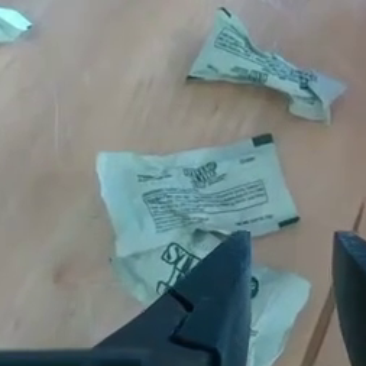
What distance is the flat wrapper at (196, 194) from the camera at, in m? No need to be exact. Estimated at 0.15 meters.
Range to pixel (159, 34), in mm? I'd estimate 174 millimeters.
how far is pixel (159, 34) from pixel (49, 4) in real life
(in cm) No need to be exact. Looks like 4 centimeters.
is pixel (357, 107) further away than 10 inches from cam no
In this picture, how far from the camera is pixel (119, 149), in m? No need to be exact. Approximately 0.16 meters.
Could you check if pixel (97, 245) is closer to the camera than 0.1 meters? no
